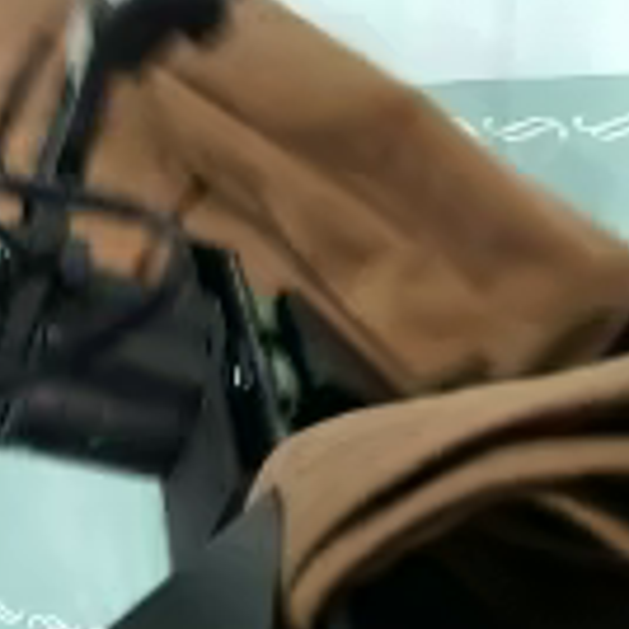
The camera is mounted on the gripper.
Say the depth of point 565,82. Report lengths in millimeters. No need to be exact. 403 millimeters
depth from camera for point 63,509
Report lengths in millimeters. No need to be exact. 510 millimeters
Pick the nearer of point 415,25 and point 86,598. point 415,25
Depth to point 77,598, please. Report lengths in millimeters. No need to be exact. 506 millimeters
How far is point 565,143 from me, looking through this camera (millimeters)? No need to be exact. 403 millimeters
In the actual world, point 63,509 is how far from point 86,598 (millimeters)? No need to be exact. 43 millimeters
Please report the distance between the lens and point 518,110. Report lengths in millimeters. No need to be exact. 411 millimeters
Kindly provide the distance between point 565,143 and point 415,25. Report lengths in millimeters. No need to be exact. 79 millimeters
